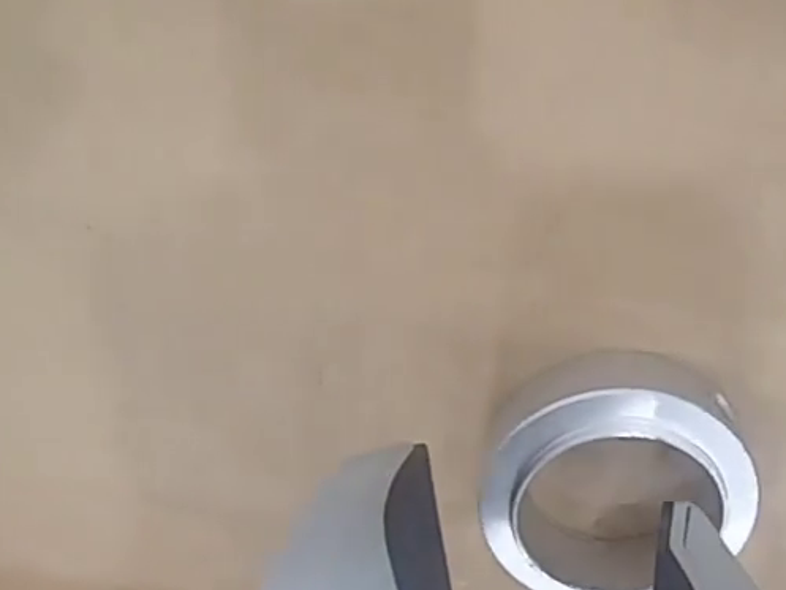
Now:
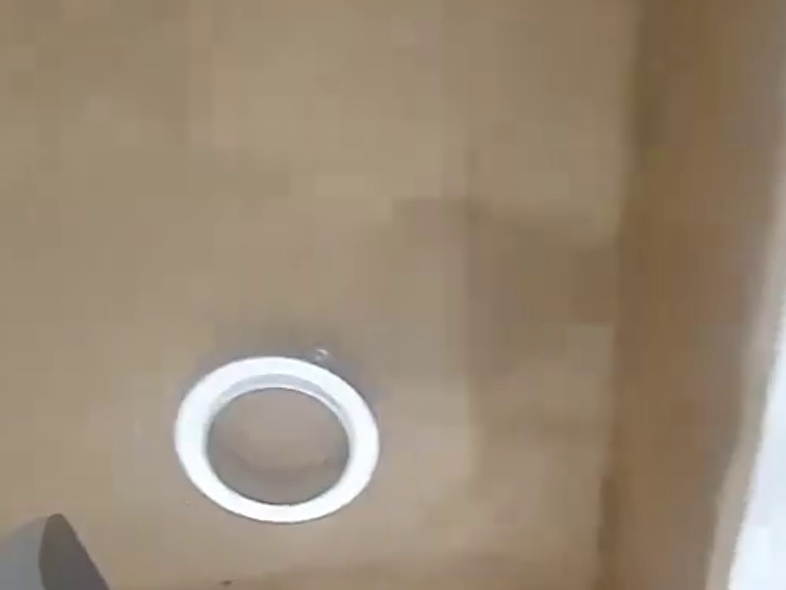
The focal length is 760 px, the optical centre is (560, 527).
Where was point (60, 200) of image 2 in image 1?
[465, 84]
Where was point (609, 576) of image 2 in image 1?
out of view
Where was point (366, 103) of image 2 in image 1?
out of view
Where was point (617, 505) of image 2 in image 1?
out of view
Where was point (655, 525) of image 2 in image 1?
out of view
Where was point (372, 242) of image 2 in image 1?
out of view
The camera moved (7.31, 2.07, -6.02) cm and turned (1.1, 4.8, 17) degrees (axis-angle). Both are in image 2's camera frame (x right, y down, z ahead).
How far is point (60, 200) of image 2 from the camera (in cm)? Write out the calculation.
Same point in image 1: (465, 84)
Lens distortion: too large to triangulate
Estimated depth: about 16.6 cm
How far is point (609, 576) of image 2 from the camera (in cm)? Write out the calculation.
Same point in image 1: out of view, so can't triangulate
Estimated depth: about 25.8 cm
